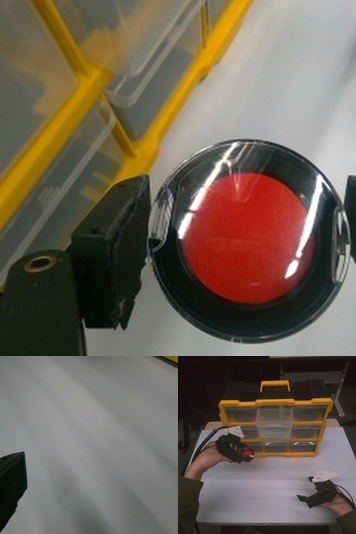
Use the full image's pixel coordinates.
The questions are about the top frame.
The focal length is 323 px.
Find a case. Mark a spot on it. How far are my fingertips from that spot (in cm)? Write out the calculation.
Where the fingertips would meet: at (247, 199), depth ≈ 11.4 cm
Case: at (246, 239), depth ≈ 8.3 cm
Ahead = object depth - fingertip depth = 8.3 - 11.4 = -3.1 cm
Right of the fingertips ≈ -0.3 cm
Down from the fingertips ≈ 0.8 cm
Straight-line distance = sqrt(ahead^2 + right^2 + down^2) = sqrt((-3.1)^2 + (-0.3)^2 + 0.8^2) = 3.2 cm
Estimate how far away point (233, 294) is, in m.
0.079
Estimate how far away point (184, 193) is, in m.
0.086
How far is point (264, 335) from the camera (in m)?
0.076
